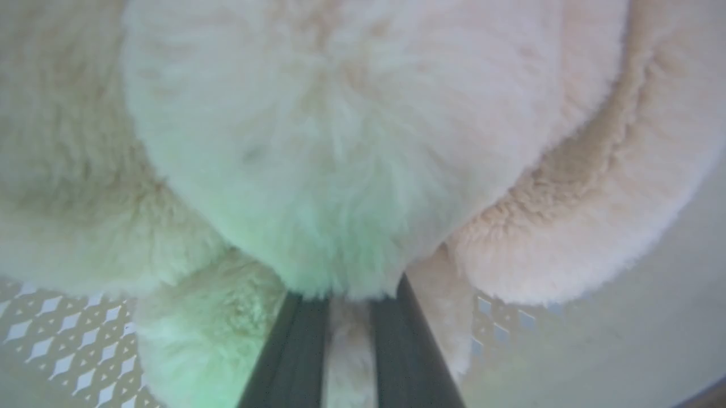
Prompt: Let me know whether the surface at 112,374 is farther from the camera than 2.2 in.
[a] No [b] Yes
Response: [b] Yes

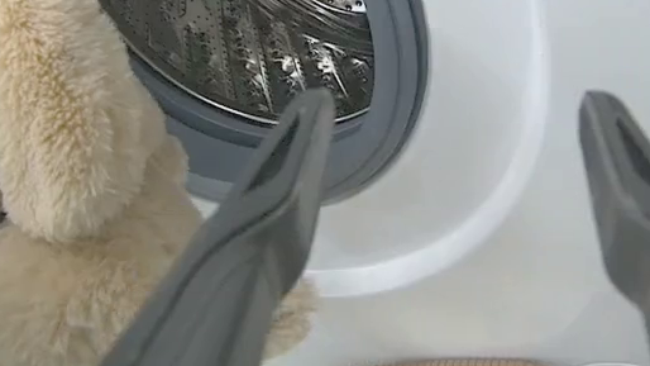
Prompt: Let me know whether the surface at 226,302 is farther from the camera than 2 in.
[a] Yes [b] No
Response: [a] Yes

